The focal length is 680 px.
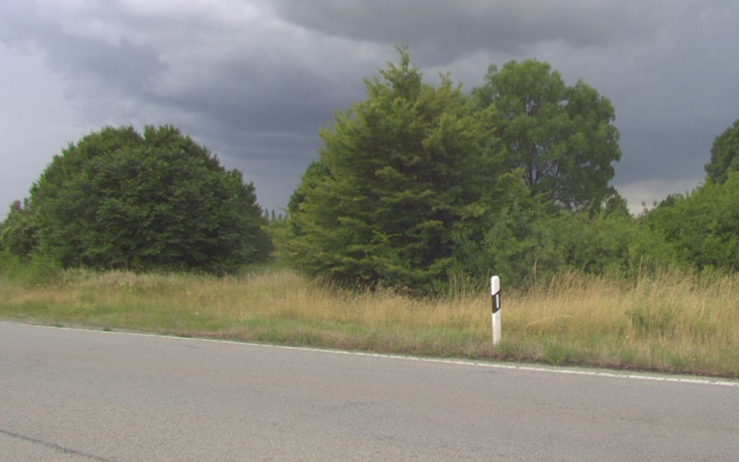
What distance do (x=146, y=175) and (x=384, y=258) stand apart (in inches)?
676

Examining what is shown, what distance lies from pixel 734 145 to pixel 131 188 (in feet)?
111

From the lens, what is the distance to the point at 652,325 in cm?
1027

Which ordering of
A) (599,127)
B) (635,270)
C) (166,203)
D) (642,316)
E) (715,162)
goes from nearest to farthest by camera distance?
(642,316) < (635,270) < (599,127) < (166,203) < (715,162)

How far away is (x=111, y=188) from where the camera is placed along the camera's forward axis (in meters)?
32.6

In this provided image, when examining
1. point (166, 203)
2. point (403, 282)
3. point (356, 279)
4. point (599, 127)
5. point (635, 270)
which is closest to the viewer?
point (635, 270)

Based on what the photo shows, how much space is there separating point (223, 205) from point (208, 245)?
3.39m

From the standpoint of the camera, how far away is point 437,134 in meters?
18.2

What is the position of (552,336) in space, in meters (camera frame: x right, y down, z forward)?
(2.72, 1.52, 9.88)

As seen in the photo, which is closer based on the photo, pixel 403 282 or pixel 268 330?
pixel 268 330

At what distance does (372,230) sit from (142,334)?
22.9 ft

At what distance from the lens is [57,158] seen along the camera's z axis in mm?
42168

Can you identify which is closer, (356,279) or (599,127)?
(356,279)

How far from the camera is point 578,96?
23.9m

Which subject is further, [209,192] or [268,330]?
[209,192]

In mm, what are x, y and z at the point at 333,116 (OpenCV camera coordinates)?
(-905, -2967, 18564)

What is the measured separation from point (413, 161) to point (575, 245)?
494 centimetres

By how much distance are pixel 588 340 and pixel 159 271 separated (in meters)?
24.5

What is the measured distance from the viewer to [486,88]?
25.2 metres

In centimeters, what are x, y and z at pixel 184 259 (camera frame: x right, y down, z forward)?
(-829, 126, 3289)

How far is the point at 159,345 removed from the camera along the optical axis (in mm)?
11280

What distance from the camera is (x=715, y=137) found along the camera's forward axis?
135ft

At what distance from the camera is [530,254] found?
16.6 m
